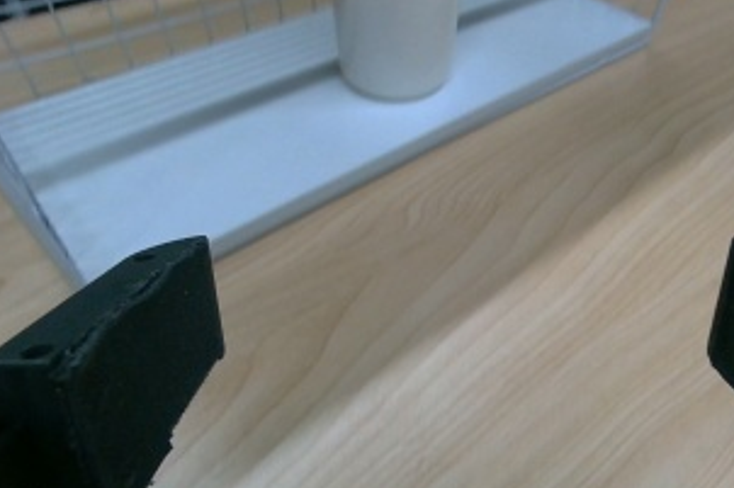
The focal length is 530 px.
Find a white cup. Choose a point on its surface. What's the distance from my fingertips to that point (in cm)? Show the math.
Where the fingertips would meet: at (475, 279), depth ≈ 11.2 cm
White cup: at (397, 13), depth ≈ 25.4 cm
Ahead = object depth - fingertip depth = 25.4 - 11.2 = 14.2 cm
Right of the fingertips ≈ -2.5 cm
Down from the fingertips ≈ -12.6 cm
Straight-line distance = √(ahead² + right² + down²) = √(14.2² + (-2.5)² + (-12.6)²) = 19.1 cm
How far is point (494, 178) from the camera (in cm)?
28.3
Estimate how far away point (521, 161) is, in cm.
29.3
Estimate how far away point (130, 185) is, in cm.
24.1
